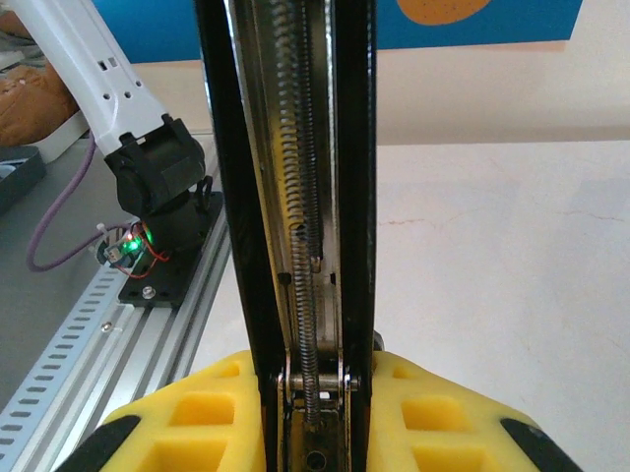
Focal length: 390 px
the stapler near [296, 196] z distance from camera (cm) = 7
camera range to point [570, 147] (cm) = 59
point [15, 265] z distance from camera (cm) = 47
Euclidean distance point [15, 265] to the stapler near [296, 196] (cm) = 54
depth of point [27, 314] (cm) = 41
